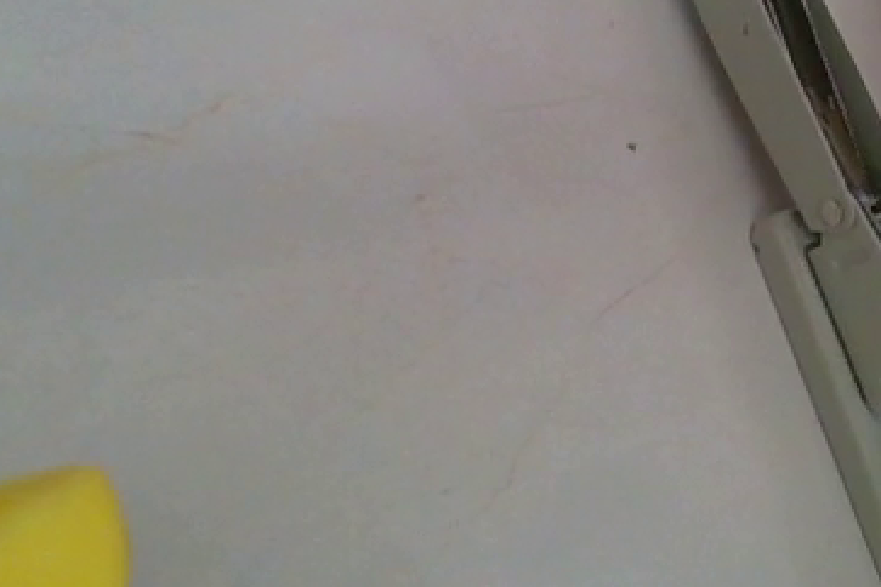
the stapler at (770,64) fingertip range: 14.2 cm.
